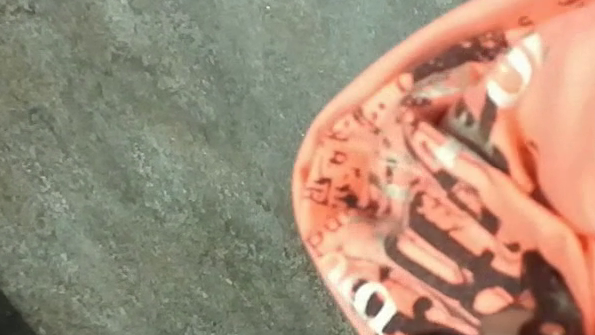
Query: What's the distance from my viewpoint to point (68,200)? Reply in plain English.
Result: The image puts point (68,200) at a depth of 5 feet.
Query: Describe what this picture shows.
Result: A blurry close-up shows coral-coloured fabric with black and white printed shapes and lettering, lying on a mottled grey surface.
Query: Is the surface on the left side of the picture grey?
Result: Yes, the surface on the left is a mottled grey.
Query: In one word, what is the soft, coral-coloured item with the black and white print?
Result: Fabric
